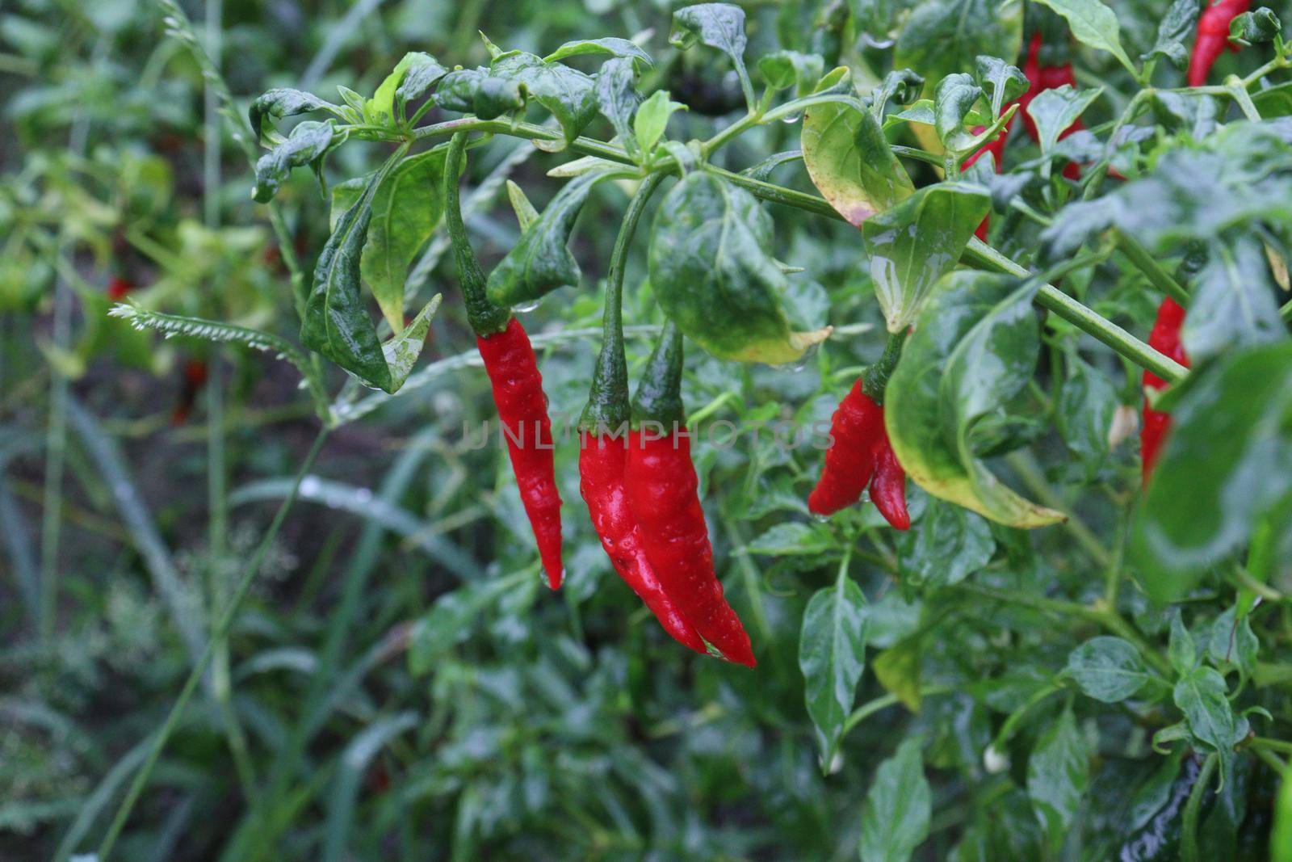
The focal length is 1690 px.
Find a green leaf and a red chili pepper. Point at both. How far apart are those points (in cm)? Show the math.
Green leaf: pixel (964, 390), depth ≈ 26.4 cm
Red chili pepper: pixel (510, 379), depth ≈ 34.3 cm
Gap across the image ≈ 7.7 cm
Depth gap = 34.3 − 26.4 = 7.9 cm
Distance = √(gap across the image² + depth gap²) = √(7.7² + 7.9²) = 11.0 cm
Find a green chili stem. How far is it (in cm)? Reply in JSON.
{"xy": [613, 325], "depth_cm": 31.5}
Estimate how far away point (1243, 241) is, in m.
0.256
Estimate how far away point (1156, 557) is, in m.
0.231
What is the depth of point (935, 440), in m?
0.276
